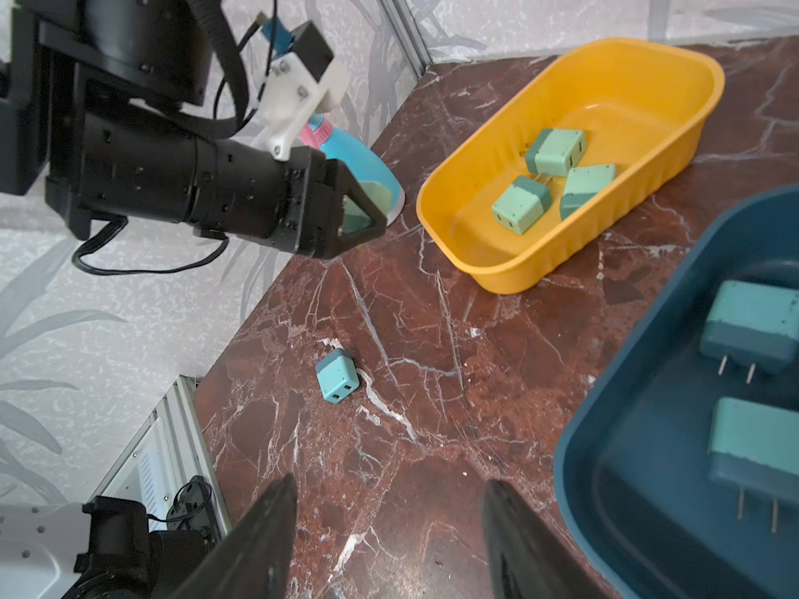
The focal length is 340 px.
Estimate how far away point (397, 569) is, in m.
0.288
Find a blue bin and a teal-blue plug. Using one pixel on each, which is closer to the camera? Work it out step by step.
Blue bin: at (655, 527), depth ≈ 21.4 cm
Teal-blue plug: at (339, 381), depth ≈ 37.8 cm
Comparison: 21.4 < 37.8
Closer: blue bin
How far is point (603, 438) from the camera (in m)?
0.242
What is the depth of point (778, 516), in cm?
19.0
